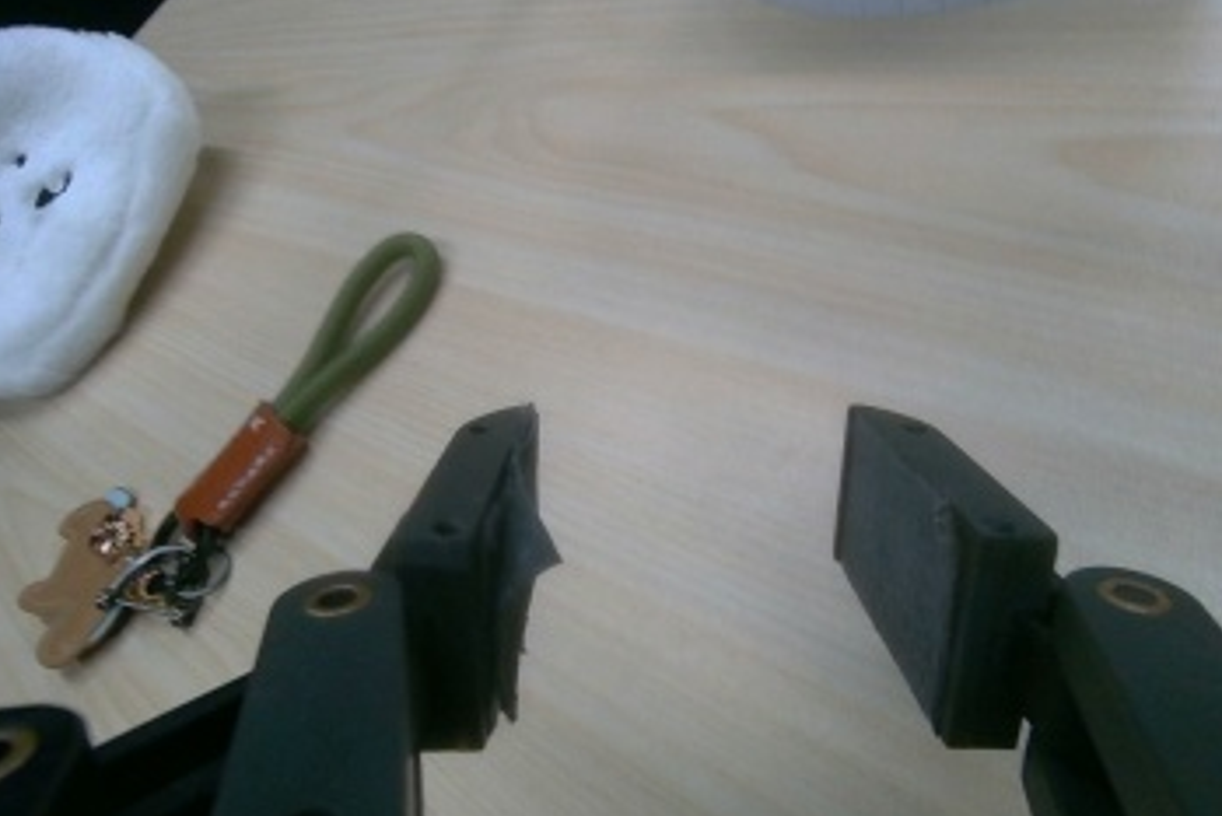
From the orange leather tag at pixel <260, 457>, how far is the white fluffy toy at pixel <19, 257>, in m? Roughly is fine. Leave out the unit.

0.17

